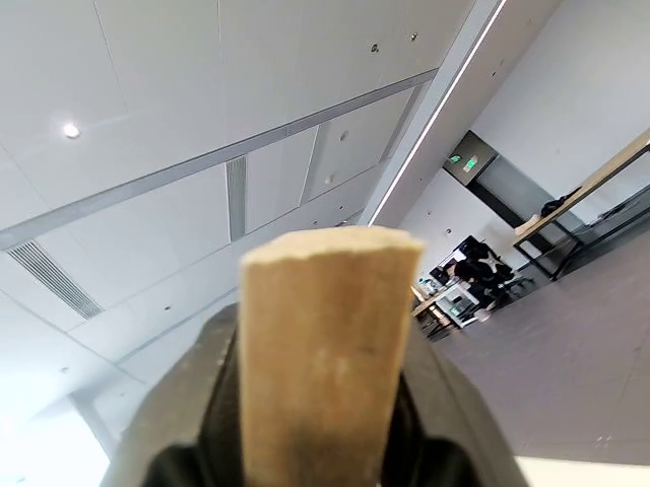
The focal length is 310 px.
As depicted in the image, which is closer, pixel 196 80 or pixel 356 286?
pixel 356 286

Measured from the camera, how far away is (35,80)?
108.2 centimetres

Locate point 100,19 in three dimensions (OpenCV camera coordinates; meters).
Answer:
(-0.796, -0.878, 1.083)

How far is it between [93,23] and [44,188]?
73.7 cm

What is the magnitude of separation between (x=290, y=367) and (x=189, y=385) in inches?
0.85

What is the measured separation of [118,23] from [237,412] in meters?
1.586

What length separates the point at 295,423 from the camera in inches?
2.40

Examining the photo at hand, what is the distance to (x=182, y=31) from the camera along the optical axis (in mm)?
1283

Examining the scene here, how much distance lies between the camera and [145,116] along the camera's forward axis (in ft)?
4.736

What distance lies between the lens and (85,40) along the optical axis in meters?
1.099

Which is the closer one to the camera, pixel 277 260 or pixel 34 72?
pixel 277 260

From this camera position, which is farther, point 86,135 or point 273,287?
point 86,135

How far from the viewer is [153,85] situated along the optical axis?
1.369m

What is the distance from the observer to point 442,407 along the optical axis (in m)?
0.060

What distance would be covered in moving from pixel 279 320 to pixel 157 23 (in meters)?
1.624

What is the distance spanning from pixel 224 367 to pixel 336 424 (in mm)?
27

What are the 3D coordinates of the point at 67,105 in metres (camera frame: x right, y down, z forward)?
(-1.006, -0.630, 1.205)

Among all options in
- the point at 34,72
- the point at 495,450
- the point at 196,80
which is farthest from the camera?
the point at 196,80

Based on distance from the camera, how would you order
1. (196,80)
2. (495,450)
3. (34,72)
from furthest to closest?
(196,80), (34,72), (495,450)

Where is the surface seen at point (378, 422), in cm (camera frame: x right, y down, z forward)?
(1.1, 3.2, 6.2)

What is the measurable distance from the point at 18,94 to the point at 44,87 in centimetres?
8.6

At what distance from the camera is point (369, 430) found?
0.062 metres

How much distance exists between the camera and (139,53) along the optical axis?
48.78 inches
